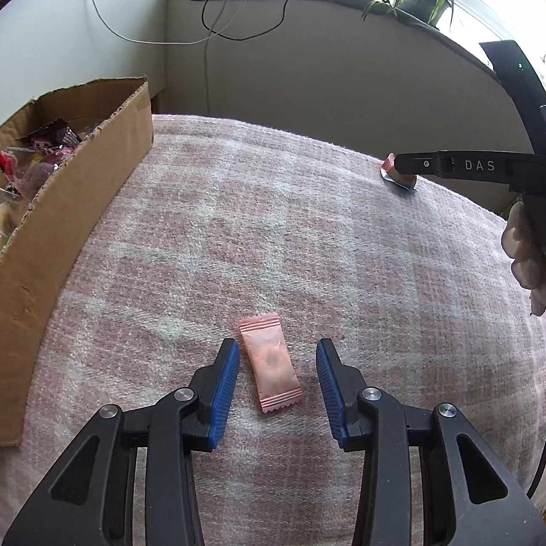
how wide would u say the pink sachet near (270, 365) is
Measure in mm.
20 millimeters.
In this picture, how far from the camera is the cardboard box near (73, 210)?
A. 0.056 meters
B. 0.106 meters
B. 0.106 meters
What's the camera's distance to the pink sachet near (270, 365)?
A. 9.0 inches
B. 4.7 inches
B. 4.7 inches
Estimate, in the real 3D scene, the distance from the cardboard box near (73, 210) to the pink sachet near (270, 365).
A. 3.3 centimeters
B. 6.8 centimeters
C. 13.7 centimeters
C. 13.7 centimeters
